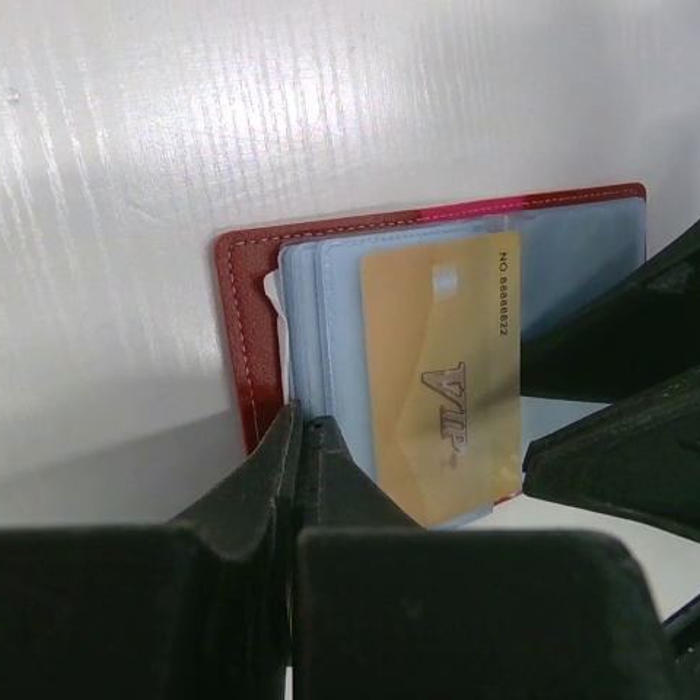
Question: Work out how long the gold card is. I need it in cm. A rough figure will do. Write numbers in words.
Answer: eight centimetres

